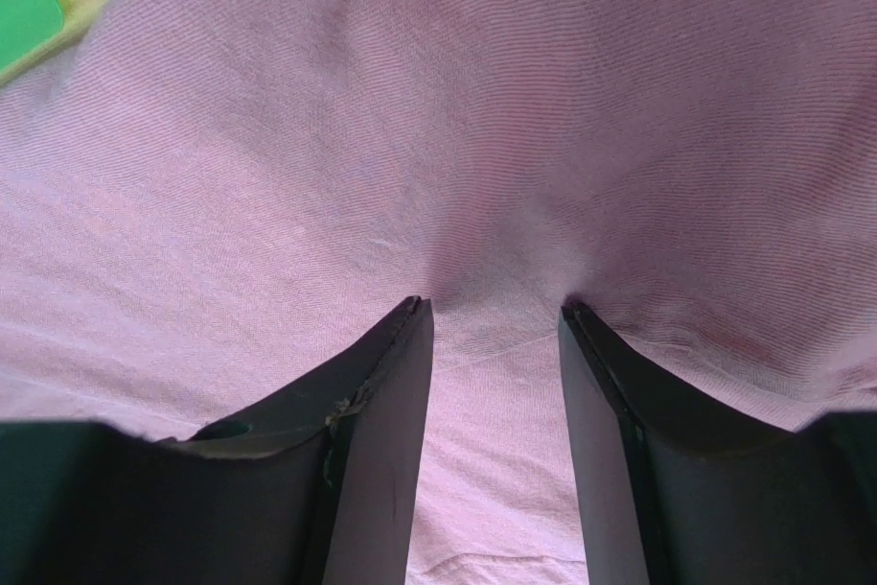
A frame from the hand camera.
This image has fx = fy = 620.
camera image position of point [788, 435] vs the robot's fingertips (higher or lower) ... lower
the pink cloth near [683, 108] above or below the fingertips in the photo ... above
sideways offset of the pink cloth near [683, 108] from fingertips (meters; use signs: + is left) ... -0.03
